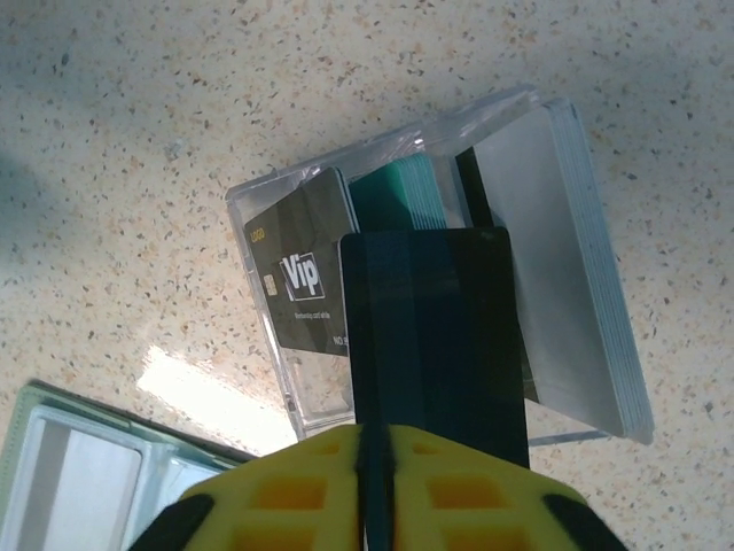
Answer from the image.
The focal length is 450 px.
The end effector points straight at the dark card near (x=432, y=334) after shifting 1.6 centimetres right and 0.5 centimetres up.
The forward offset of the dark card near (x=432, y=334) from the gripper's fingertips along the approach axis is 3.5 centimetres.
